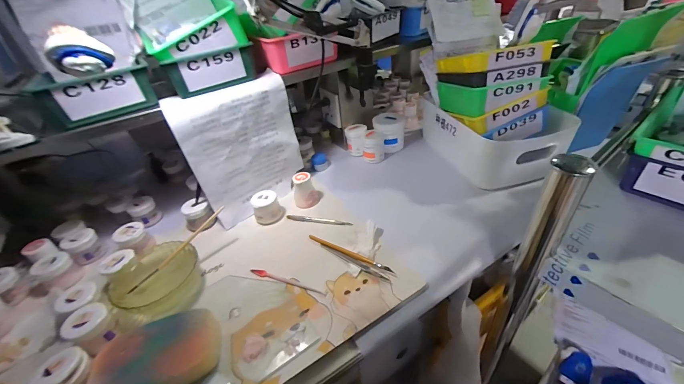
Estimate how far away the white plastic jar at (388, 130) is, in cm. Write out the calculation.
Opposite edges: (388, 112), (388, 153)
Physical size across the view ≈ 10.5 cm
Apparent size = 153 - 112 = 41 px
Focal length ≈ 290 px
Depth = focal length × physical size / apparent size = 290 × 10.5 / 41 = 74.3 cm
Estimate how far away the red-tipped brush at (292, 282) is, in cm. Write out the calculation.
Opposite edges: (250, 270), (324, 292)
Physical size across the view ≈ 12.3 cm
Apparent size = √((324 - 250)² + (292 - 270)²) = 77 px
Depth = focal length × physical size / apparent size = 290 × 12.3 / 77 = 46.3 cm
